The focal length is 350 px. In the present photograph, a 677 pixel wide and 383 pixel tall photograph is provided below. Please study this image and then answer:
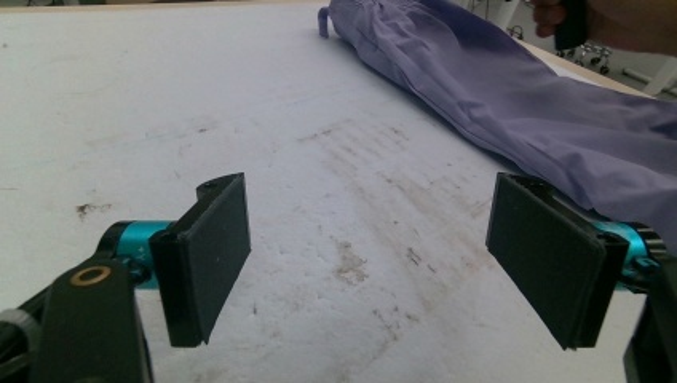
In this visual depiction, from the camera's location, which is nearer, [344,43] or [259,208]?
[259,208]

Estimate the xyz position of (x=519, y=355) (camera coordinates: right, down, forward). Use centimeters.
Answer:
(7.1, 6.4, 13.4)

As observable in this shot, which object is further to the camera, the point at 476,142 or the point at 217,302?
the point at 476,142

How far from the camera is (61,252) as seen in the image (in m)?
0.13

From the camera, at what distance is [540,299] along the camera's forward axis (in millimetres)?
82

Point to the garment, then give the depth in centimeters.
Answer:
(494, 88), 29.7 centimeters

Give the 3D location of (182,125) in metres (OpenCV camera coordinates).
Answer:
(-0.092, -0.039, 0.204)

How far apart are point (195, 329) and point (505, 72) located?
0.34 meters

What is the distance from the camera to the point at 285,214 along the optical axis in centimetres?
16.7

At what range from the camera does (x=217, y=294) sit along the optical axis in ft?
0.26

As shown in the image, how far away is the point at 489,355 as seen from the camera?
0.432 ft

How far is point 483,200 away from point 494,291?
0.06 m

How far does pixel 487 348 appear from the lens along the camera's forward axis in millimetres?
133

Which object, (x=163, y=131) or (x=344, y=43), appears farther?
(x=344, y=43)

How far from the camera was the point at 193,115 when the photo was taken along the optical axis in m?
0.21

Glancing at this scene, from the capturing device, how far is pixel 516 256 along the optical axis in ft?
0.30

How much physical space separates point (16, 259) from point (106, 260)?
3.88 inches

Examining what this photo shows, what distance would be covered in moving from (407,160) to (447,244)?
0.217 ft
